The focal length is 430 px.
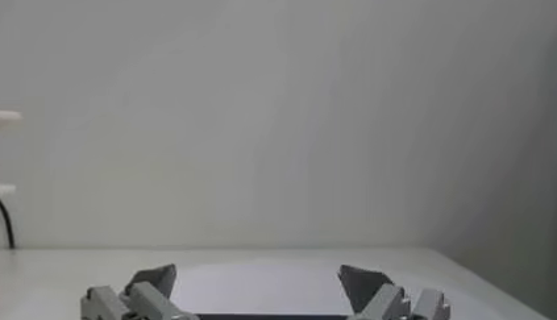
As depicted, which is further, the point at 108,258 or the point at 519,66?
the point at 519,66

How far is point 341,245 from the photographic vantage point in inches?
27.97

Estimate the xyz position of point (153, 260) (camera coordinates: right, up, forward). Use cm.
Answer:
(-18.3, -14.6, 61.1)

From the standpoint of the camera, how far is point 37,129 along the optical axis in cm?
62.8

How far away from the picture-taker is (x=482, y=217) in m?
0.734

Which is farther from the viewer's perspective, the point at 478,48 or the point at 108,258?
the point at 478,48

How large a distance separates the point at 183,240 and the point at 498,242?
0.518 m

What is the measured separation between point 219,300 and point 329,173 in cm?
31.6

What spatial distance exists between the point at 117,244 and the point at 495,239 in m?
0.619

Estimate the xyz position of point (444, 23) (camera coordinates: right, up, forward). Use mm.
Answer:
(251, 209, 688)

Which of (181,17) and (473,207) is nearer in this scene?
(181,17)

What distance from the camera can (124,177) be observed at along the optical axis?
2.148 ft

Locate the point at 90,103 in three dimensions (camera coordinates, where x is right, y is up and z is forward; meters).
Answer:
(-0.285, 0.086, 0.629)

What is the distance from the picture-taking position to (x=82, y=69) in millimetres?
623

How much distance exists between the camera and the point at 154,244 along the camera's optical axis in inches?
26.53

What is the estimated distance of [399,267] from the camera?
60.7 centimetres

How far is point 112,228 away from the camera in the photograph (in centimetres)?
66.4

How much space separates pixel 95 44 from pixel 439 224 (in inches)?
24.01

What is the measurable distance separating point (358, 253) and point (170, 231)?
0.299m

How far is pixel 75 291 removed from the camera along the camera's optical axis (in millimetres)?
474

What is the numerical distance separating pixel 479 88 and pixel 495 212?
203mm
